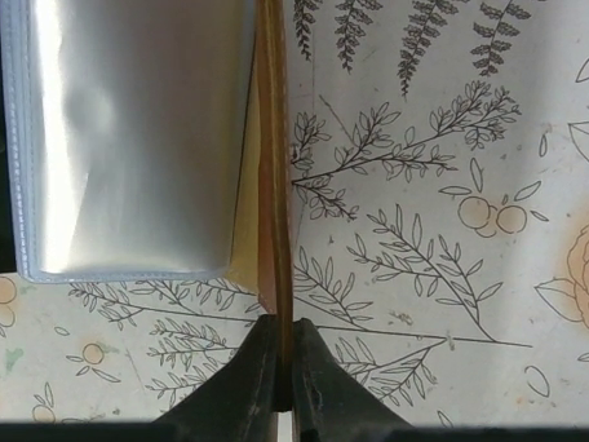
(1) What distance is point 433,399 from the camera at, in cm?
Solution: 17.3cm
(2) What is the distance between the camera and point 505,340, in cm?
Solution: 16.6cm
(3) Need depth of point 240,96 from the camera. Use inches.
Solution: 6.1in
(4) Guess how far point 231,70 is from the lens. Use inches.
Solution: 6.0in
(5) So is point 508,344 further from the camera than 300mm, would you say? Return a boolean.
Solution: false
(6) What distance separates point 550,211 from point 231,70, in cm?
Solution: 9.7cm
